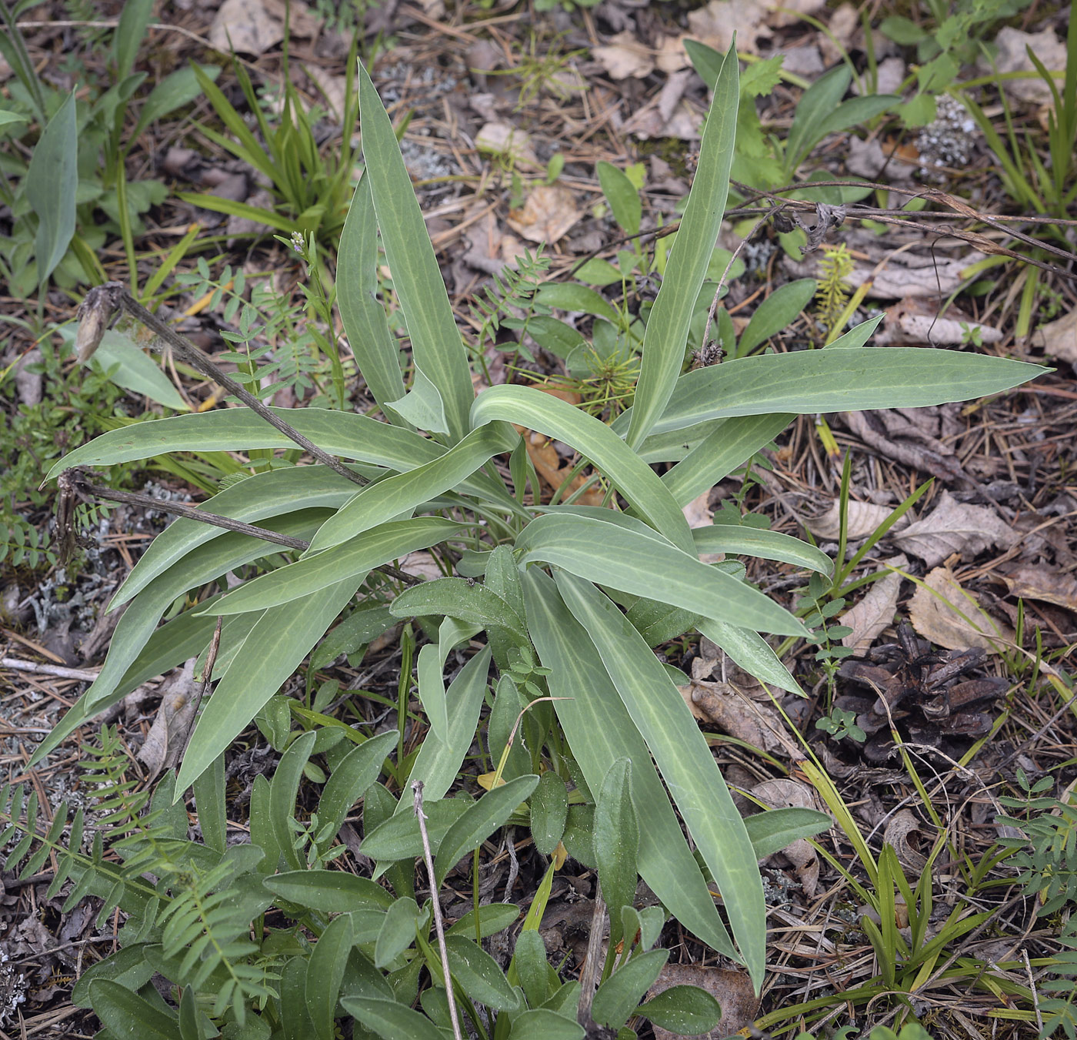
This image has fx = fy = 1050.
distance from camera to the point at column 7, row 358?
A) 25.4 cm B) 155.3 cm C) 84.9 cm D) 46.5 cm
D)
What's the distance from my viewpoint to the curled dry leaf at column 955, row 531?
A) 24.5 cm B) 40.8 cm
B)
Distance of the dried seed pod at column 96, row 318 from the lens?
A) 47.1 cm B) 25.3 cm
B)
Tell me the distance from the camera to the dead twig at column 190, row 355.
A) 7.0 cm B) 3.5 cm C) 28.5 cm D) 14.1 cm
C)
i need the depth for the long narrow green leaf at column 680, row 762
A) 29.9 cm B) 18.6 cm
A)
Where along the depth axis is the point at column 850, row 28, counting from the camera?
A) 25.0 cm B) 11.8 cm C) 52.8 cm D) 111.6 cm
C)
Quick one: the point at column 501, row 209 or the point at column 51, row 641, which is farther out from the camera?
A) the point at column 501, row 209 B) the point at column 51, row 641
A)
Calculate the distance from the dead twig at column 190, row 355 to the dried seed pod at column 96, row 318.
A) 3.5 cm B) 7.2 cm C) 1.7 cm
A)
